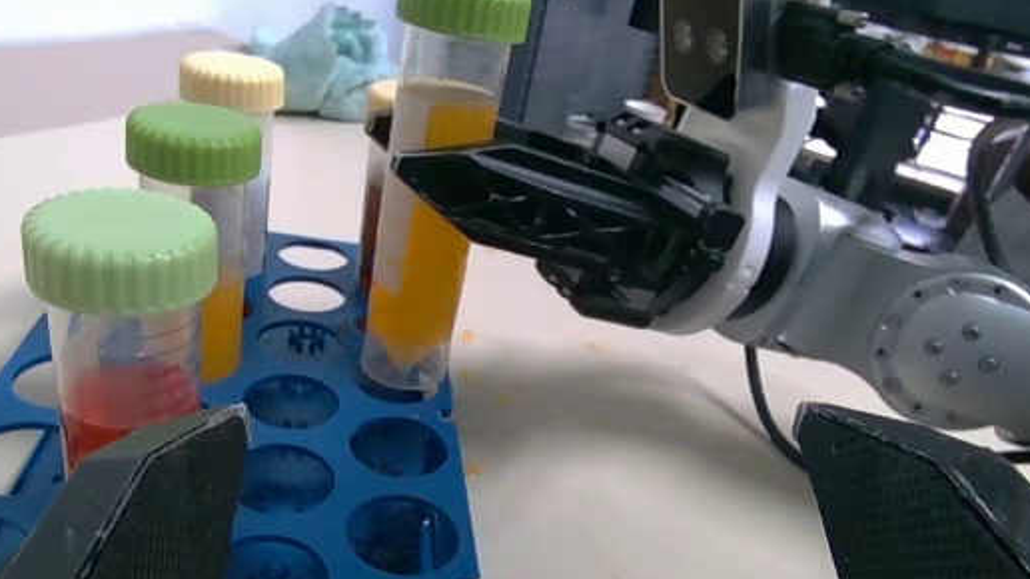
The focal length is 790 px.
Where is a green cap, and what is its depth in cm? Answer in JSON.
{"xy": [106, 250], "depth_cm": 13.9}
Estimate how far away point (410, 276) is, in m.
0.228
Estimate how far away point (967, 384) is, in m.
0.265
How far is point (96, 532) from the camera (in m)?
0.066
